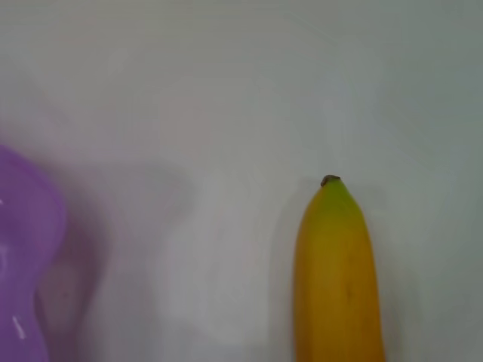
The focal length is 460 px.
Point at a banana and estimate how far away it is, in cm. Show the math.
Location: (336, 298)
Edge pixels: (294, 271), (374, 267)
Size in pixels = sqrt((374 - 294)^2 + (271 - 267)^2) = 80 px
Real size ≈ 3.4 cm
Distance = focal length * real size / size in pixels = 460 * 3.4 / 80 = 19.6 cm
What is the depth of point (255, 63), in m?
0.27
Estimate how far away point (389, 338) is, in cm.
21.9
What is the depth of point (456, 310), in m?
0.22
